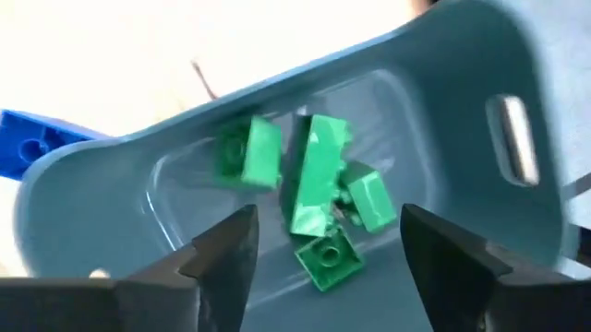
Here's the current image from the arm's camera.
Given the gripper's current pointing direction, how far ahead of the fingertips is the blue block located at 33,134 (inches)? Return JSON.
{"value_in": 1.5}
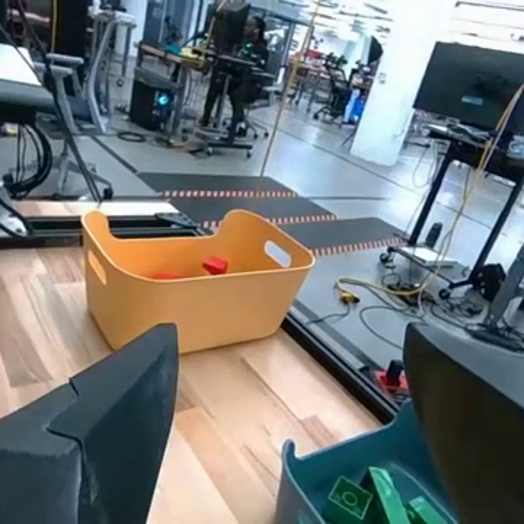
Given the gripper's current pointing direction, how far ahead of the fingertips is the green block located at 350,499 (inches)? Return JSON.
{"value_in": 8.3}
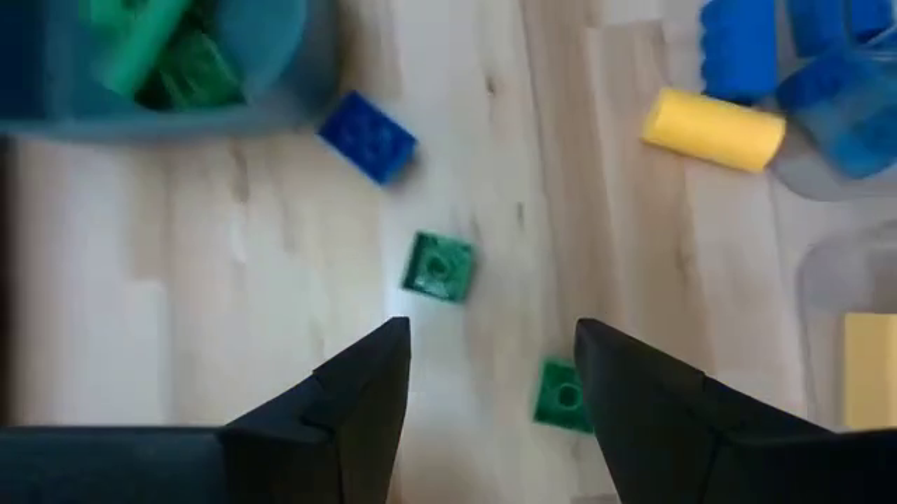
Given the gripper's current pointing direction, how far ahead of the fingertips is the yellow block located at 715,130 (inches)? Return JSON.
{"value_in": 5.5}
